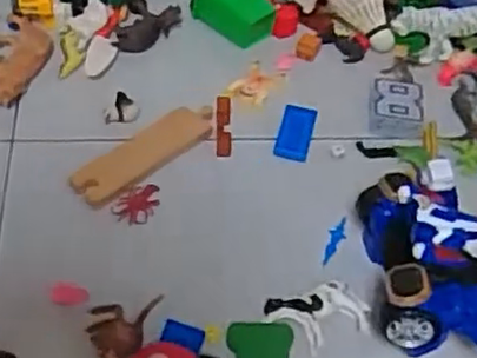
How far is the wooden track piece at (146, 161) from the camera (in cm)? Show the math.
Edges: (78, 194), (211, 111)
Physical size ≈ 14.7 cm
Apparent size = √((211 − 78)² + (194 − 111)²) = 157 px
Focal length ≈ 760 px
Distance = focal length × physical size / apparent size = 760 × 14.7 / 157 = 71.2 cm
